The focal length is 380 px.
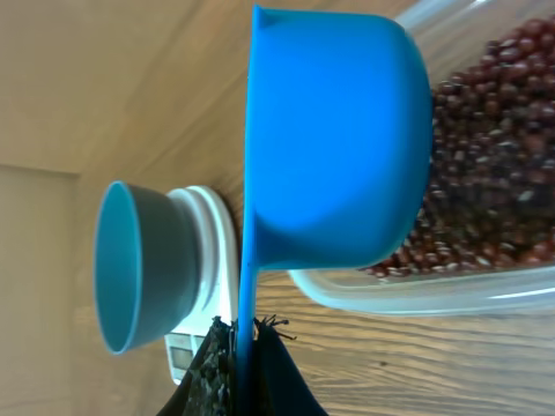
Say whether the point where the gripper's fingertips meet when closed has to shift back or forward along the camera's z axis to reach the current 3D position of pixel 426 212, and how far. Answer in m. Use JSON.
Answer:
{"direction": "forward", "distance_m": 0.091}

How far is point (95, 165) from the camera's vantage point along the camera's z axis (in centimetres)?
90.2

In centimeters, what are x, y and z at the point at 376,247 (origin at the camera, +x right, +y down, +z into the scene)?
(2.5, 1.0, 9.9)

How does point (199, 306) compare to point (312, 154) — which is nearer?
point (312, 154)

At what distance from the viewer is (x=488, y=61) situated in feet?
0.525

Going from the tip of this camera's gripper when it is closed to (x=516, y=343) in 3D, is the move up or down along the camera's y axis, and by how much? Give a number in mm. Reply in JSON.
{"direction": "down", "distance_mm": 30}

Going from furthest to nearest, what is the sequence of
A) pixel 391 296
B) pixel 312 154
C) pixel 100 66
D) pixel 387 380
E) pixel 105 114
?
pixel 105 114
pixel 100 66
pixel 387 380
pixel 391 296
pixel 312 154

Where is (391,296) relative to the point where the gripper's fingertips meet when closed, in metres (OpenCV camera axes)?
(0.053, 0.002, 0.063)

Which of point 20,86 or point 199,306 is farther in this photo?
point 20,86

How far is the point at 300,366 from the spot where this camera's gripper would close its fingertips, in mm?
221

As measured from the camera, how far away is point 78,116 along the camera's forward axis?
74.1 centimetres

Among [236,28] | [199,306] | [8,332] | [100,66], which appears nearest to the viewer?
[199,306]

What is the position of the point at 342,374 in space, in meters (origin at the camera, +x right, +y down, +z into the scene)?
(0.045, 0.115, 0.262)

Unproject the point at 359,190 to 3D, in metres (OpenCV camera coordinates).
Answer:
(0.020, -0.004, 0.093)

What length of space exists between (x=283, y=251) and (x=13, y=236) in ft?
3.735

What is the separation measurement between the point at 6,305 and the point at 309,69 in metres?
1.154

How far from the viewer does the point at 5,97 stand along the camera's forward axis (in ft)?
2.138

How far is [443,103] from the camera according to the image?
181 mm

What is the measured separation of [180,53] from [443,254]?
472 millimetres

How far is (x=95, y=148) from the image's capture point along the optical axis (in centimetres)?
89.9

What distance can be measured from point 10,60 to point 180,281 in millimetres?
503

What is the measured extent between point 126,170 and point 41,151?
370 mm

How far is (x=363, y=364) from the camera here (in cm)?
24.9

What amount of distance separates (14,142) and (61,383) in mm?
653

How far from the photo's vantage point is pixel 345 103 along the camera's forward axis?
0.305 feet

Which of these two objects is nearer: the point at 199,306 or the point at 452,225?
the point at 452,225

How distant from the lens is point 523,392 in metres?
0.180
